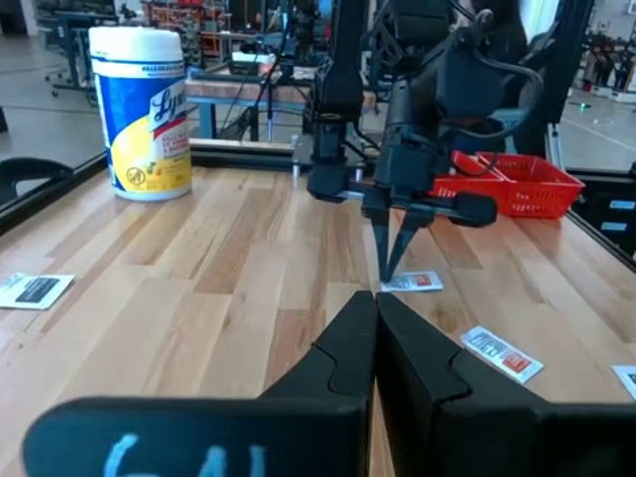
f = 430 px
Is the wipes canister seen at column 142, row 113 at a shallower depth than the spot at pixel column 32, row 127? yes
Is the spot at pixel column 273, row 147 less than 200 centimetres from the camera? yes
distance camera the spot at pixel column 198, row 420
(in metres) 0.034 metres
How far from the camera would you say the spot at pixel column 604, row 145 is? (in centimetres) 315.8 centimetres
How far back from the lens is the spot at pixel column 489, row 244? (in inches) 20.8 inches
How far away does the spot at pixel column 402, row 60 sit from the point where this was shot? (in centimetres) 41.3 centimetres
